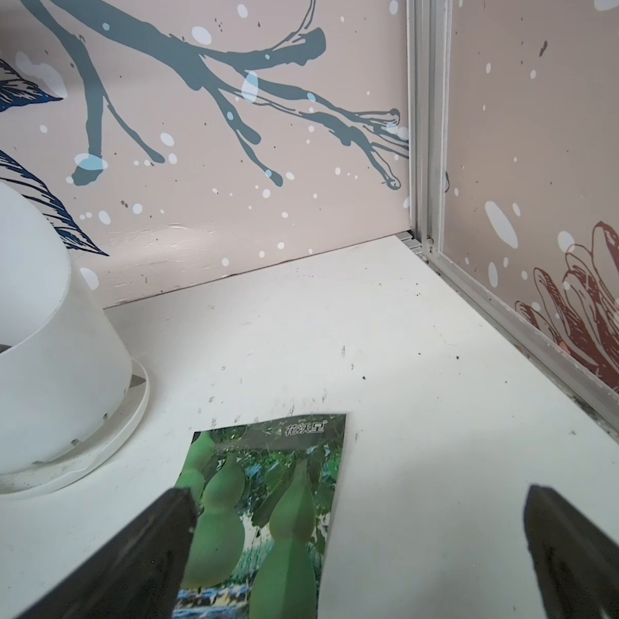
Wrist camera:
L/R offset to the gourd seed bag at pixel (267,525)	Left 0.052 meters.
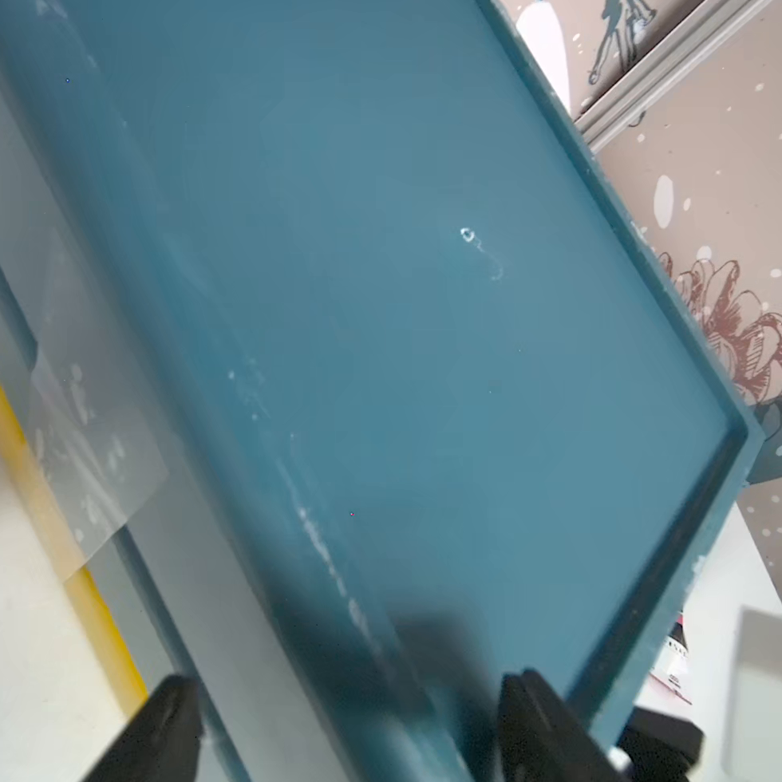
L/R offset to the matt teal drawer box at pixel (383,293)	Right 0.007 meters.
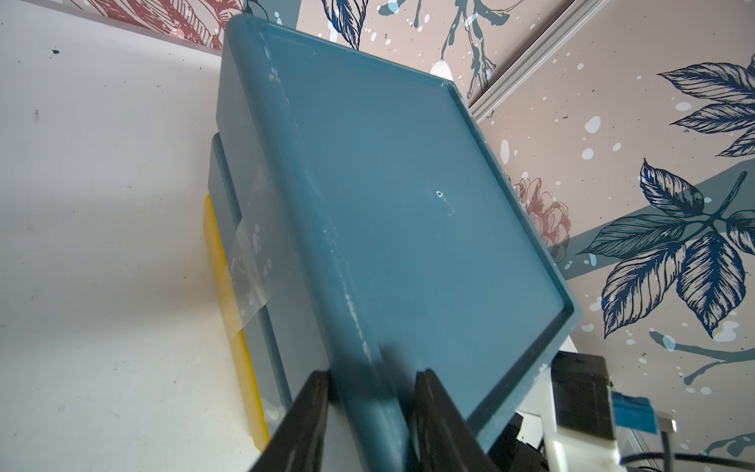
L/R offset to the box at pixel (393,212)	Right 0.010 meters.
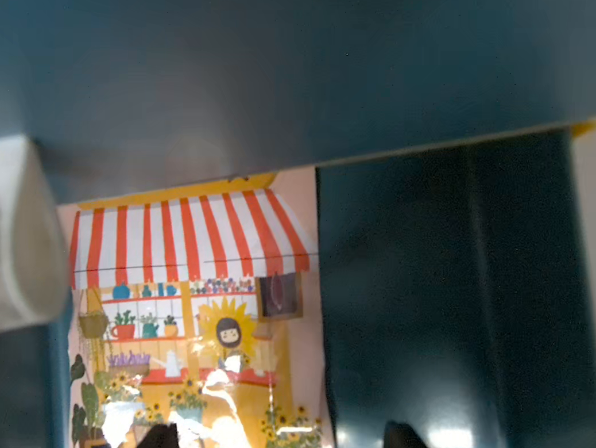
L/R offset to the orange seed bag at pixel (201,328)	Left 0.031 meters.
